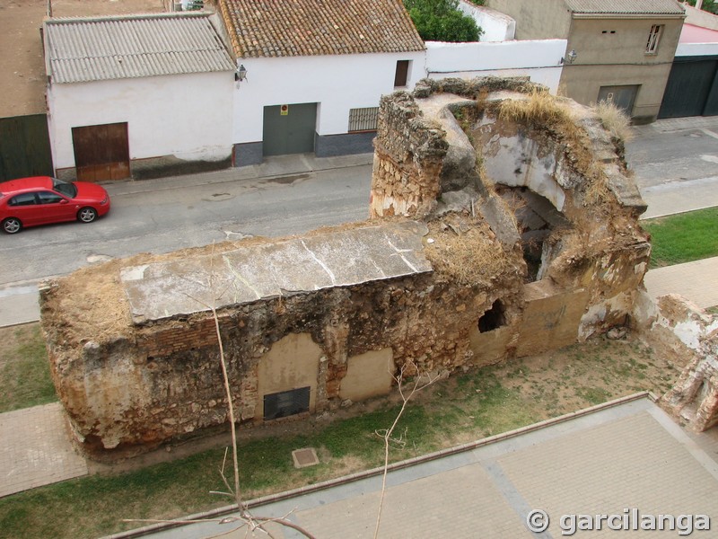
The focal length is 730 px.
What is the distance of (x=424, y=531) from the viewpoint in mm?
10602

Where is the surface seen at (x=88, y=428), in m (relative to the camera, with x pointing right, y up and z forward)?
(-3.95, -2.33, 10.67)

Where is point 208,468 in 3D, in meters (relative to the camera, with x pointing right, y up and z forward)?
(-2.33, -3.08, 11.34)

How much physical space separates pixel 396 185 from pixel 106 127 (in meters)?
9.65

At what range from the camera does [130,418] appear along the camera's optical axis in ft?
35.8

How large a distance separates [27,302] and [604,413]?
11722 millimetres

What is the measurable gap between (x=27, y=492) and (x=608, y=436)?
30.6 feet

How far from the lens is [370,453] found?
11.9m

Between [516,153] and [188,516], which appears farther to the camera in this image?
[516,153]

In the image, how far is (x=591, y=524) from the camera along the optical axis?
35.8ft

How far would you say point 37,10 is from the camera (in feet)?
105

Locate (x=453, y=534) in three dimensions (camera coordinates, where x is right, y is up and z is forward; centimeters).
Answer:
(137, -384, 1059)

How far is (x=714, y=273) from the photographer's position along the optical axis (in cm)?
1738

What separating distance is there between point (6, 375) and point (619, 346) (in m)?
11.7

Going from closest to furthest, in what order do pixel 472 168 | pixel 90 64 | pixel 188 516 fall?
pixel 188 516, pixel 472 168, pixel 90 64

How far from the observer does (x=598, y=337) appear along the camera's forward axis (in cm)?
1493

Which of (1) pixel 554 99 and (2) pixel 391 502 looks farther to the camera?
(1) pixel 554 99

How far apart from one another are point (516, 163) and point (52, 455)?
1102 centimetres

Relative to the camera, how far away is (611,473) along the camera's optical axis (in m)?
11.7

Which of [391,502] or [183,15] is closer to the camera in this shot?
[391,502]

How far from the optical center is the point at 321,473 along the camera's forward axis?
37.6ft

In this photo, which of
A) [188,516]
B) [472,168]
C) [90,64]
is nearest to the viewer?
[188,516]

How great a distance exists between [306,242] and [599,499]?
6191 millimetres
